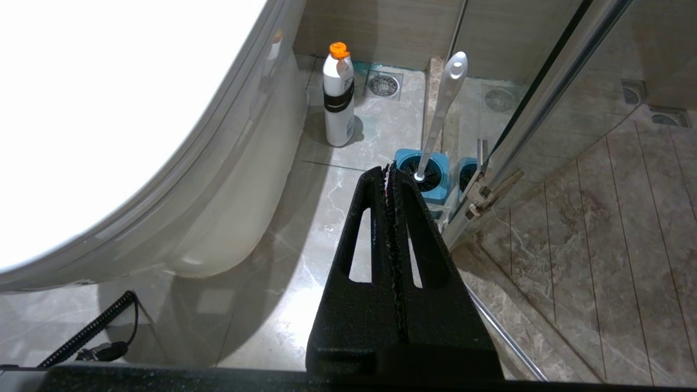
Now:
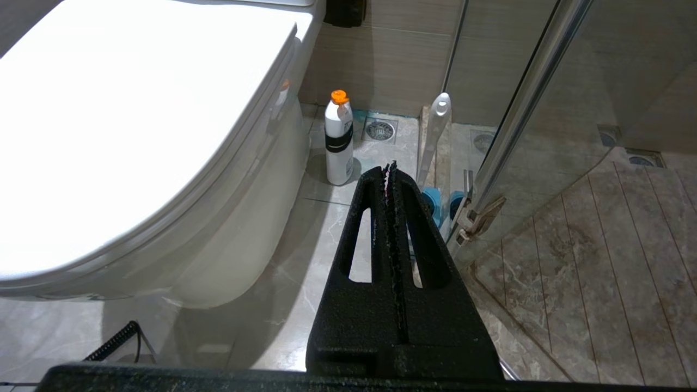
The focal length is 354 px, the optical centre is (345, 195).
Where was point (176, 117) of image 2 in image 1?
[149, 81]
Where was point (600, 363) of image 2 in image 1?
[604, 334]
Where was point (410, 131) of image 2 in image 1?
[416, 86]
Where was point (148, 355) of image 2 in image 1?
[146, 325]
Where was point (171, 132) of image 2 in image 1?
[144, 100]
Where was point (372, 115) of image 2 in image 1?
[375, 68]
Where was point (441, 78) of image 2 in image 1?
[452, 26]
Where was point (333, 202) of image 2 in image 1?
[333, 165]
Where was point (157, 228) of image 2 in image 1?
[134, 214]
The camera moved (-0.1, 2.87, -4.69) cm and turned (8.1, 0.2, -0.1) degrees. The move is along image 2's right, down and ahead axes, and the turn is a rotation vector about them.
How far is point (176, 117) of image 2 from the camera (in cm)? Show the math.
Match in image 1: (149, 81)
Lens distortion: small
Corrected for the turn = (149, 81) rotated by (-8.1, -0.2, 0.1) degrees = (154, 134)
Disparity in x = 154 - 176 = -22 px
Pixels from centre = 154 - 345 = -191 px
Depth = (focal length · move right - pixels from centre · move ahead) / disparity = (354 · (-0.1) - (-191) · (-4.69)) / (-22) = (-35.4 - 895.79) / (-22) = -931.19 / (-22) = 42.3 cm
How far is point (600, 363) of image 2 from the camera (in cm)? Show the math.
Match in image 1: (604, 334)
Lens distortion: too large to triangulate
Estimated depth ≈ 62.2 cm
